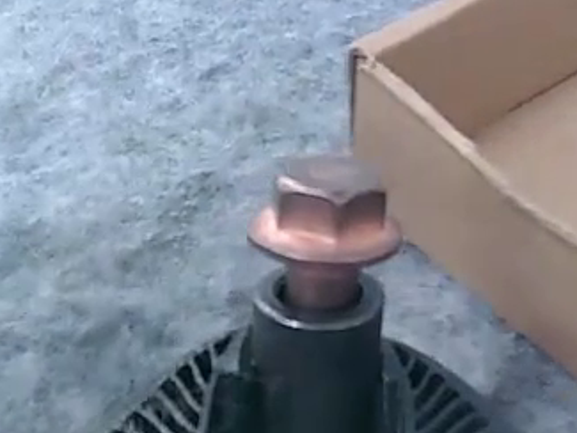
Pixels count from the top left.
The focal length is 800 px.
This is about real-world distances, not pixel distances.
Measured point to point, pixel (421, 341) and pixel (176, 354) are 5.0 cm apart.
Pixel (506, 194) lies at a distance from pixel (121, 249) of about 9.5 cm.
Of pixel (421, 341) and pixel (549, 215), the more remote from the camera is pixel (421, 341).
Pixel (506, 194) lies at roughly 13.4 cm from the camera.
The segment joining pixel (487, 320) and pixel (531, 169) has a length of 4.7 cm.
Comparing pixel (487, 320) and pixel (531, 169), the smaller distance from the camera belongs to pixel (487, 320).
